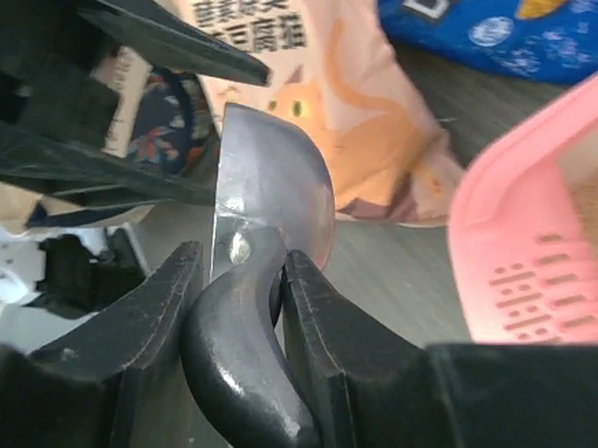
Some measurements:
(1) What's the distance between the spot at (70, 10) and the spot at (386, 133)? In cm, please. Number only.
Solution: 24.5
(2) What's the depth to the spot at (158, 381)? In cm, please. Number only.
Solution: 7.9
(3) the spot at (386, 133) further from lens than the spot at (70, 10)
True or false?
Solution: true
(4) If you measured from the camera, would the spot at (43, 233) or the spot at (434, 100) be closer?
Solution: spot at (434, 100)
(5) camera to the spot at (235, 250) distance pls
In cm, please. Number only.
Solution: 15.4
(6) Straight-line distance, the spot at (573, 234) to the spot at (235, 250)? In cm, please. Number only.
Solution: 24.1
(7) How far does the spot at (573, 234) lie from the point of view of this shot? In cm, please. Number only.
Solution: 32.0
